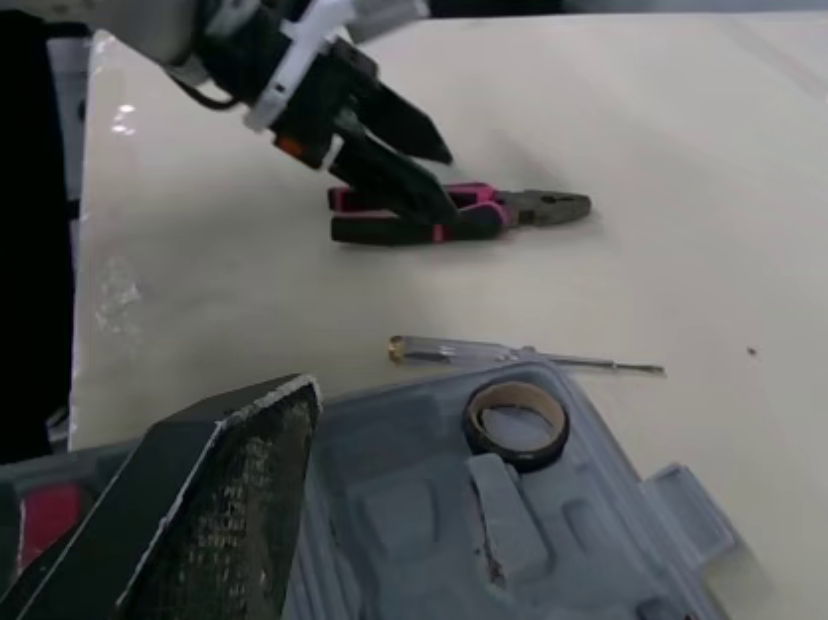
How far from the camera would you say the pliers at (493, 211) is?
From the viewpoint of this photo, the pliers at (493, 211) are 43.5 centimetres away.

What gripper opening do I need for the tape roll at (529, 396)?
A gripper closing on the tape roll at (529, 396) needs an opening of about 4.3 centimetres.

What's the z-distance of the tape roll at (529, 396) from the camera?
The distance from the camera to the tape roll at (529, 396) comes out to 33.3 centimetres.

